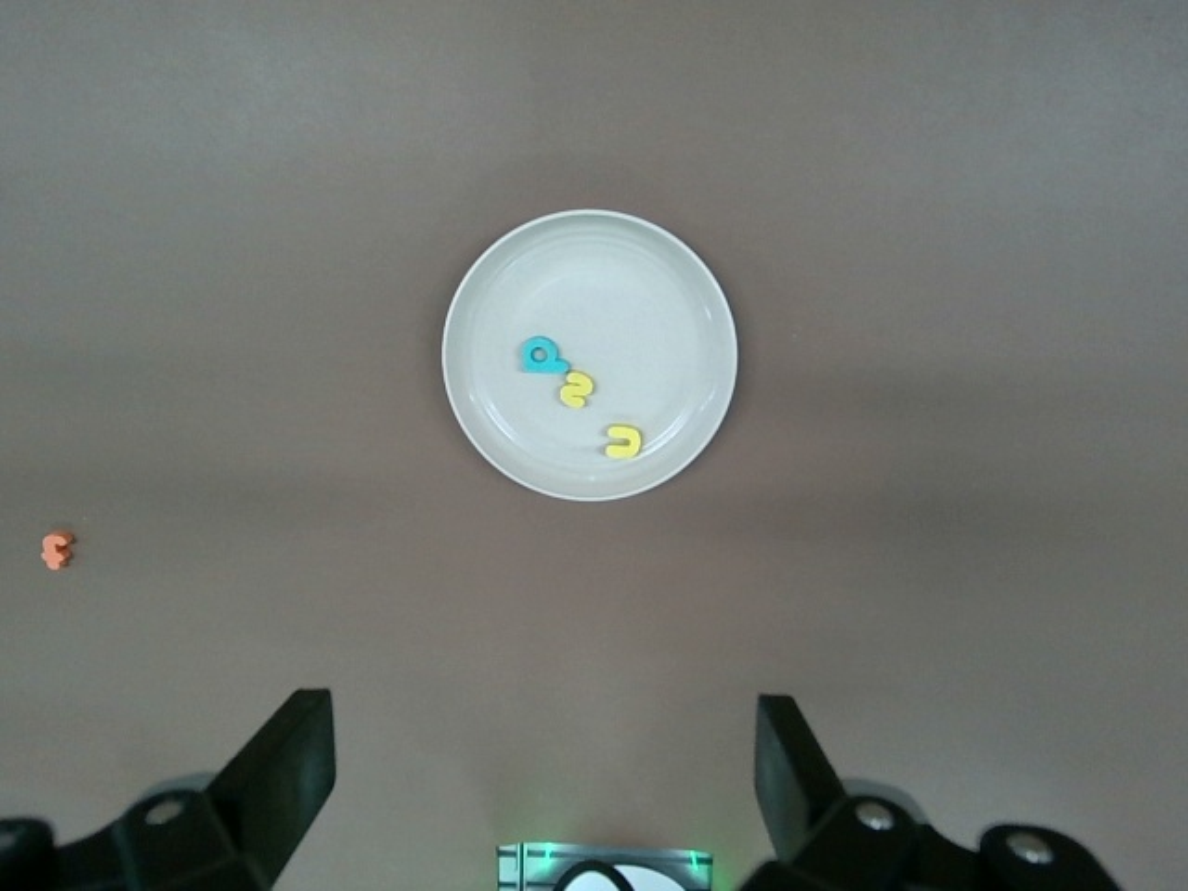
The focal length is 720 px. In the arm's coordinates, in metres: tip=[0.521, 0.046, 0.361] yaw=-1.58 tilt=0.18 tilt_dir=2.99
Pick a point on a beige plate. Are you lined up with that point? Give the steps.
Beige plate: at (669, 307)
Going straight down, the gripper lands at: (590, 385)
Error right in the image ~ 0.054 m
Error up in the image ~ 0.053 m
Image right, in the arm's axes = (cos(yaw), sin(yaw)) = (cos(-1.58), sin(-1.58)) = (-0.009, -1.000)
Image up, in the arm's axes = (-sin(yaw), cos(yaw)) = (1.000, -0.009)
Move = error right * image right + error up * image up = 0.054 * (-0.009, -1.000) + 0.053 * (1.000, -0.009) = (0.053, -0.054) m
Goal = tip + move = (0.521, 0.046) + (0.053, -0.054) = (0.574, -0.008) m
Length of the move = sqrt(0.053**2 + (-0.054)**2) = 0.076 m
Lined up (within 0.02 m)? 0.076 >= 0.02, so no
